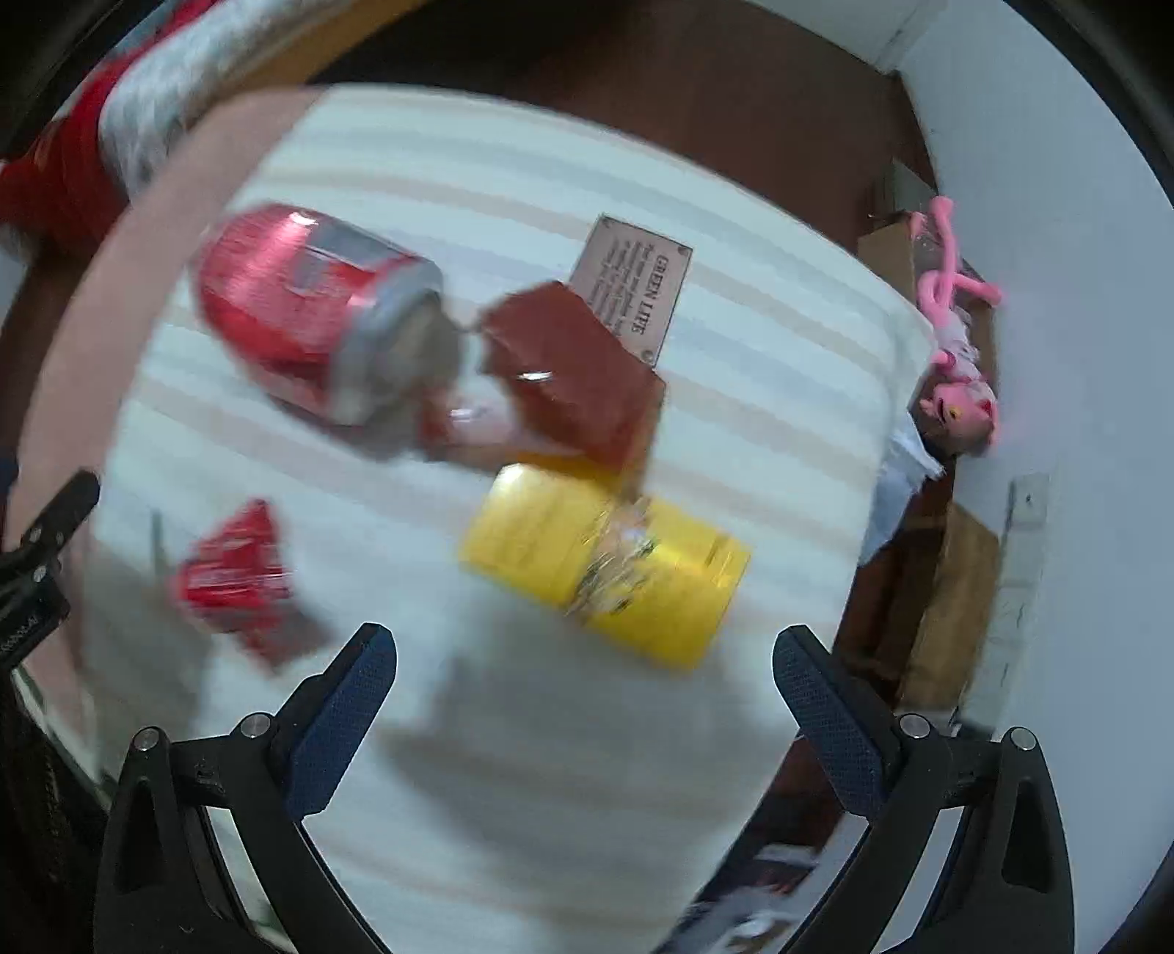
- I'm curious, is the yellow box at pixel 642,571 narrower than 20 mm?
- no
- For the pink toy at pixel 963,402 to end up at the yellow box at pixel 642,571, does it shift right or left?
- left
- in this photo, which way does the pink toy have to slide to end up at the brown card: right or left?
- left
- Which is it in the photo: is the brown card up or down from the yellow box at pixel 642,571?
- up
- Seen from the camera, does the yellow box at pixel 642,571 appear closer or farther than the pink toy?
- closer
